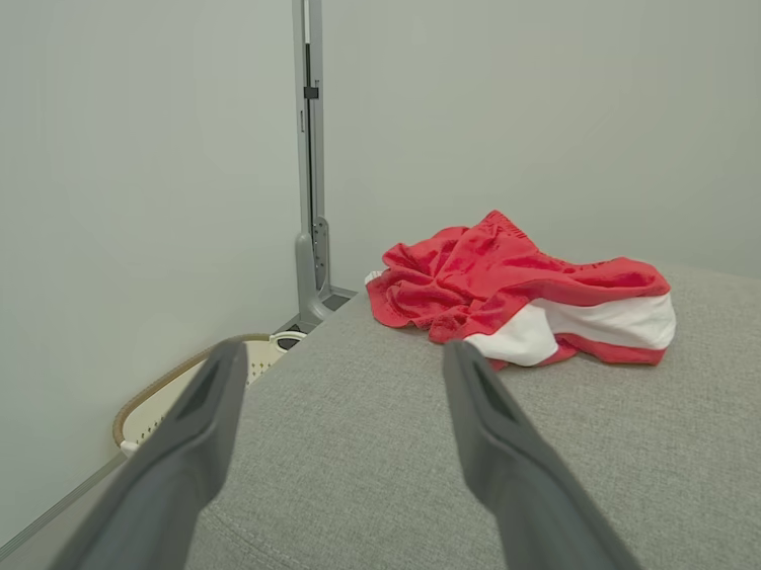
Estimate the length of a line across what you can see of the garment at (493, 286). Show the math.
True size ≈ 23.3 cm
Edges: (389, 250), (665, 348)
Size in the image = √((665 - 389)² + (348 - 250)²) = 293 px
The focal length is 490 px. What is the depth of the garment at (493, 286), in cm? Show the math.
Distance from the camera = focal length × true size / size in the image = 490 × 23.3 / 293 = 39.0 cm
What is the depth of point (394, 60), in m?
0.844
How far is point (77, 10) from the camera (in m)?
0.488
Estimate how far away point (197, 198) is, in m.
0.692
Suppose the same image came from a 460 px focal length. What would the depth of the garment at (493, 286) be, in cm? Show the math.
Distance from the camera = focal length × true size / size in the image = 460 × 23.3 / 293 = 36.6 cm
